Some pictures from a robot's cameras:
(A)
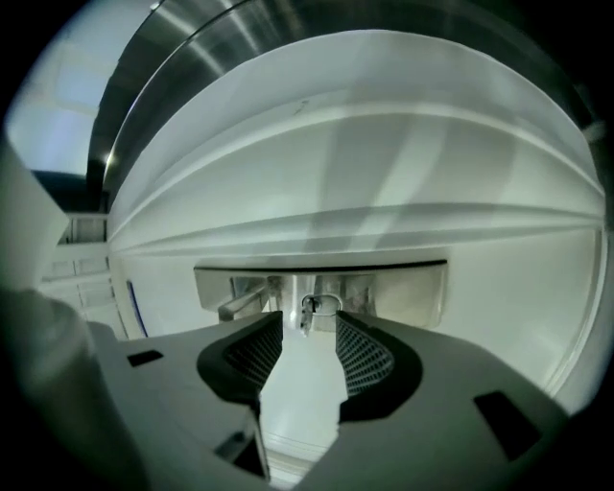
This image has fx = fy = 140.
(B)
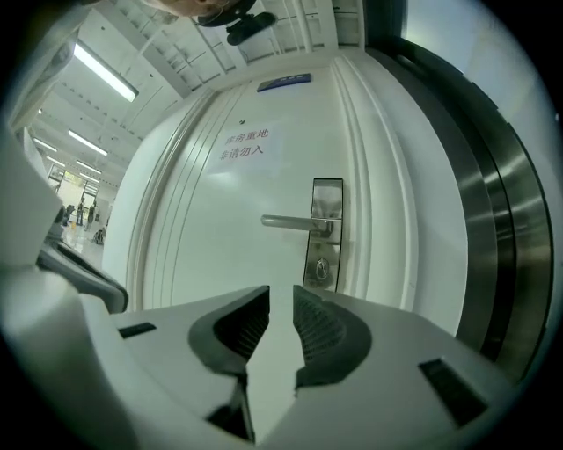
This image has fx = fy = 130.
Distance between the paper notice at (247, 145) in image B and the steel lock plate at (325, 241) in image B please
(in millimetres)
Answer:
The segment joining the paper notice at (247, 145) in image B and the steel lock plate at (325, 241) in image B has a length of 415 mm.
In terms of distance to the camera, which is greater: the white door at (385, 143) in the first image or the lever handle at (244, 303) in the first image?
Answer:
Seen from the camera, of the white door at (385, 143) in the first image and the lever handle at (244, 303) in the first image the further one is the lever handle.
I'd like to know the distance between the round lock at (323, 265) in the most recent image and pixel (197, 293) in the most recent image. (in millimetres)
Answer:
Going straight from the round lock at (323, 265) in the most recent image to pixel (197, 293) in the most recent image covers 383 mm.
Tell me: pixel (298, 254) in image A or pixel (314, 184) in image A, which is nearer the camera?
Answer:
Of pixel (298, 254) in image A and pixel (314, 184) in image A, the lower depth value goes to pixel (314, 184) in image A.
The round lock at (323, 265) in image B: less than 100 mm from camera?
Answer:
no
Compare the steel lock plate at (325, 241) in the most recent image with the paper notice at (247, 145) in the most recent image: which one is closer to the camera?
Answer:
Of the steel lock plate at (325, 241) in the most recent image and the paper notice at (247, 145) in the most recent image, the one in front from the camera's view is the steel lock plate.
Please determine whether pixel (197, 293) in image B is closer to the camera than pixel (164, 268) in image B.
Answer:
yes
